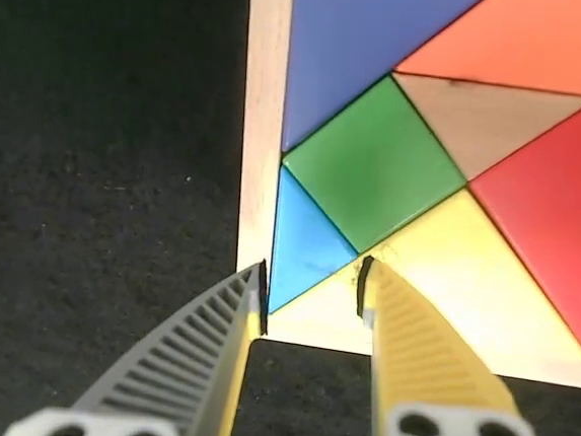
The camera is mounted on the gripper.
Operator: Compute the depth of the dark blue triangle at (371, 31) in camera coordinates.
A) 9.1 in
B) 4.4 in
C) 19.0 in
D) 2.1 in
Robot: B) 4.4 in
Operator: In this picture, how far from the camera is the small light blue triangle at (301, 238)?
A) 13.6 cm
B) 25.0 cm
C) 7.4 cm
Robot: A) 13.6 cm
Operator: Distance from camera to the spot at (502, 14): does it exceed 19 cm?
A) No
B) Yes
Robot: A) No
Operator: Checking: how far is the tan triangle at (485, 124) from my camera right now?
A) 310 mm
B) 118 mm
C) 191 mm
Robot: B) 118 mm
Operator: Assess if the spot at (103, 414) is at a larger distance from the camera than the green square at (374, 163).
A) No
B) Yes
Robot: A) No
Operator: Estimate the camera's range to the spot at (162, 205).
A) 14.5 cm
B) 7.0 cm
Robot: A) 14.5 cm
